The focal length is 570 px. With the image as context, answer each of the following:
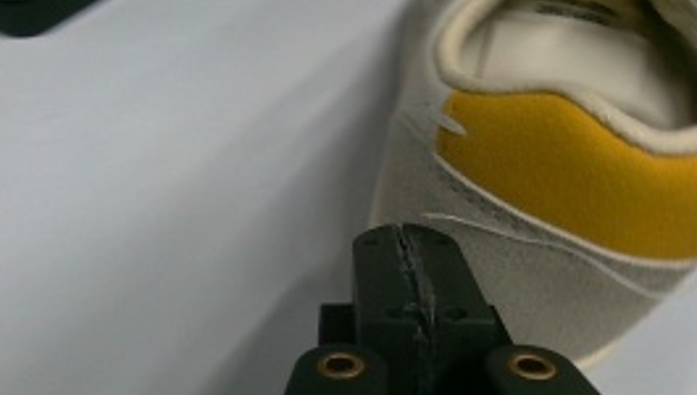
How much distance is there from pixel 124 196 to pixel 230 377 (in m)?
0.056

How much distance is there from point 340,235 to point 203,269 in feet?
0.120

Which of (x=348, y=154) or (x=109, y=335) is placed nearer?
(x=109, y=335)

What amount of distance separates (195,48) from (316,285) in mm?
87

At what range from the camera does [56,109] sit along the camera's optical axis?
161mm

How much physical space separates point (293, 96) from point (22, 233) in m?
0.083

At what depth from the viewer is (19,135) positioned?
0.506 ft

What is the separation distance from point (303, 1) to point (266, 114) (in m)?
0.051

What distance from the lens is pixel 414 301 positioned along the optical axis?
8.2cm

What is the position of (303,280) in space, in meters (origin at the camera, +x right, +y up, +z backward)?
(-0.011, -0.021, -0.145)

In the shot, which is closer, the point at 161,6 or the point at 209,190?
the point at 209,190

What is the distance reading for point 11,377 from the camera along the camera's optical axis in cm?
12.2

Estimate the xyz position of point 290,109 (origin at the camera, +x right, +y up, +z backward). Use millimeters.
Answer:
(-17, 26, -173)

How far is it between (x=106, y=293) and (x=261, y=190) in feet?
0.155

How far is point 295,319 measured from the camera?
0.455 feet

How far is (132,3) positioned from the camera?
0.186 meters

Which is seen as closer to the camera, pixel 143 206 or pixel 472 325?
pixel 472 325

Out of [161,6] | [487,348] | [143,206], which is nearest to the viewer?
[487,348]

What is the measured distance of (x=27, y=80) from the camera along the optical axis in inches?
6.47

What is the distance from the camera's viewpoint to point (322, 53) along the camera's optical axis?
18.8cm

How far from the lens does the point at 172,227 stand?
147mm

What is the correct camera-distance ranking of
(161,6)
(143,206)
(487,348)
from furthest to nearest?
(161,6) → (143,206) → (487,348)

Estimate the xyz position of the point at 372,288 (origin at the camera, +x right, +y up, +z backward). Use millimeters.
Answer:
(4, -14, -86)
